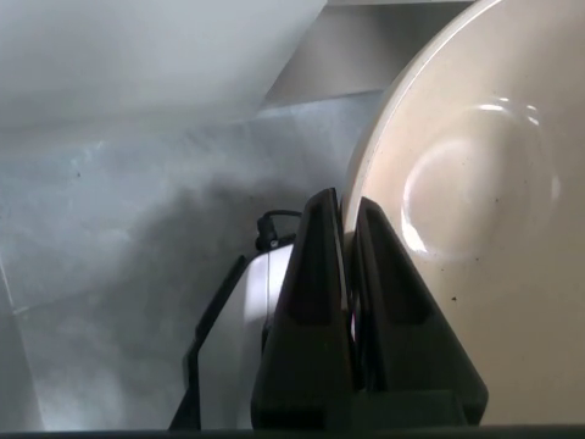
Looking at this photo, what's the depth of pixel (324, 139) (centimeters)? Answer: It's about 81.5 cm away.
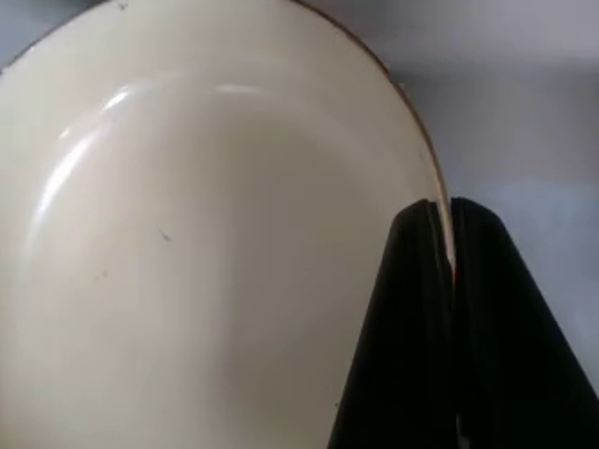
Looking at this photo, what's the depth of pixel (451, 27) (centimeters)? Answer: It's about 30.5 cm away.
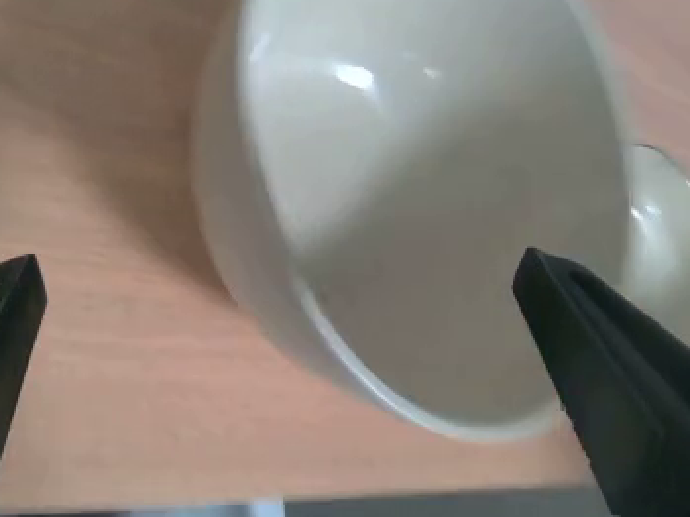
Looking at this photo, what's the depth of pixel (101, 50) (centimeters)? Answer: It's about 17.0 cm away.
